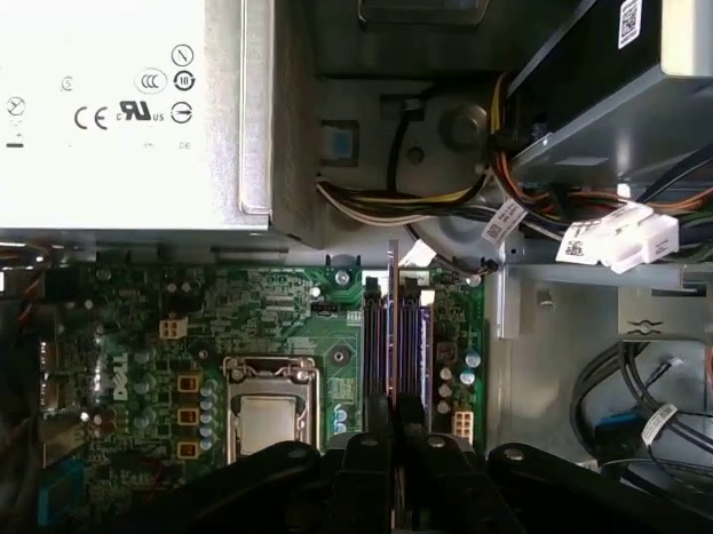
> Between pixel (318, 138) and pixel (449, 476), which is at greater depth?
pixel (318, 138)
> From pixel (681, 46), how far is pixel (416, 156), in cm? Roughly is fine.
16
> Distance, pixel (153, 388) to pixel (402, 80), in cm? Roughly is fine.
22
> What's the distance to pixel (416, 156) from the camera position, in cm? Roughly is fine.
26
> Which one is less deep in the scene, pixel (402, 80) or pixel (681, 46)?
pixel (681, 46)
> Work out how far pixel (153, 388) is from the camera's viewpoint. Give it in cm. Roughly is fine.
25
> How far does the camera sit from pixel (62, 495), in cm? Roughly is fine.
24
